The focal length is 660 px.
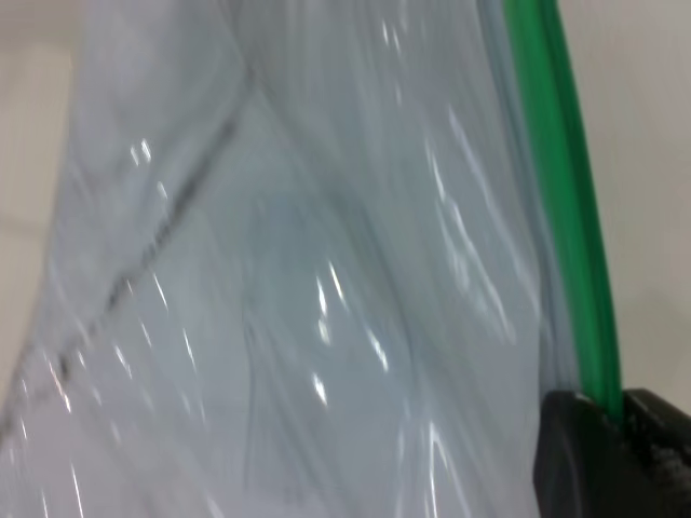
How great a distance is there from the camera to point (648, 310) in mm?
231

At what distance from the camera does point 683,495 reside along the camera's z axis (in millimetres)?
105

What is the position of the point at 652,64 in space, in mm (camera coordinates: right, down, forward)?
(131, -84, 278)

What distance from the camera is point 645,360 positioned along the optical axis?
0.738ft

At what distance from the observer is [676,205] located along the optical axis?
24.7 centimetres

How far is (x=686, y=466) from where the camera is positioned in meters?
0.104

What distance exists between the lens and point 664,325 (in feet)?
0.747

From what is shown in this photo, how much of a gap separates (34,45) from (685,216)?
304 mm

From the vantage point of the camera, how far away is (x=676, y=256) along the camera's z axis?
0.781 ft

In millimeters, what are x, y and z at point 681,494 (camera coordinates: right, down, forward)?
(55, 37, 106)

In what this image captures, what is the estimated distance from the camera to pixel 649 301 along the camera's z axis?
0.232 meters

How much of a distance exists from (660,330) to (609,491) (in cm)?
15.5

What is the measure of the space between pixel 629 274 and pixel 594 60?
101 millimetres

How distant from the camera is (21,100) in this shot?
1.026 feet

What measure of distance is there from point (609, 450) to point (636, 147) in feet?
0.623

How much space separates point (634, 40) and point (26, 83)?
27.8 centimetres

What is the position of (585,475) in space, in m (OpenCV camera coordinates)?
(0.035, 0.030, 0.095)

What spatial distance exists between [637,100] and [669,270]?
0.253 ft
